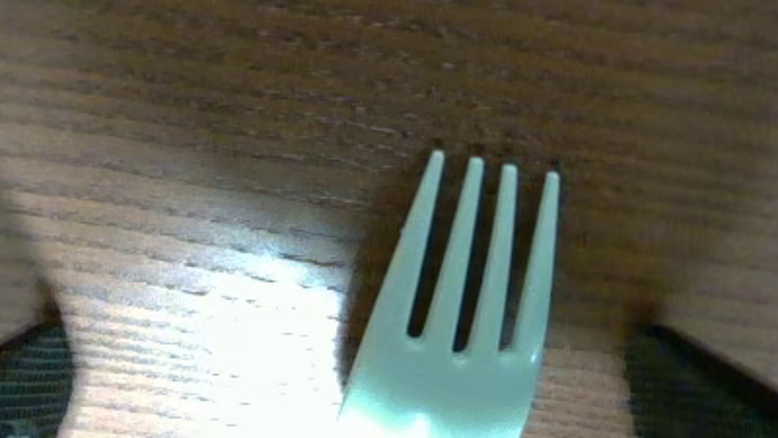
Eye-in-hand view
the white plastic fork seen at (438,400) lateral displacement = Right by 1.4 centimetres
